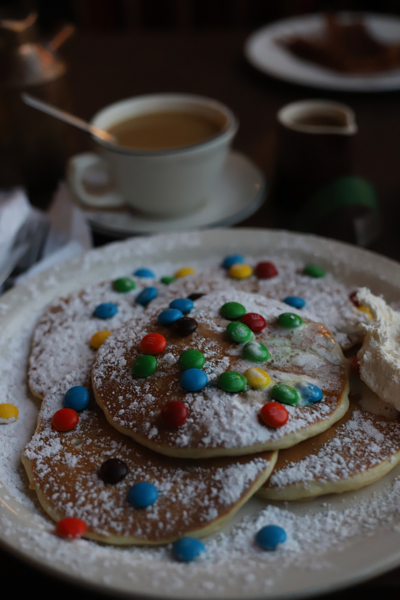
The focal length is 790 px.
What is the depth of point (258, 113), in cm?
67.7
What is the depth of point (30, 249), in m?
0.515
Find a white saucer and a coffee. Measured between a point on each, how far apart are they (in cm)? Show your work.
White saucer: at (213, 212), depth ≈ 56.8 cm
Coffee: at (165, 130), depth ≈ 58.4 cm
Offset in the image plane ≈ 7.1 cm
Depth offset = 58.4 - 56.8 = 1.6 cm
Straight-line distance = √(offset in the image plane² + depth offset²) = √(7.1² + 1.6²) = 7.3 cm
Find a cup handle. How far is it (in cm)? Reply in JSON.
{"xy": [78, 185], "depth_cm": 55.8}
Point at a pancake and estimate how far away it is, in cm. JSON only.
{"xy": [211, 402], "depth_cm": 38.6}
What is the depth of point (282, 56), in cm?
73.5
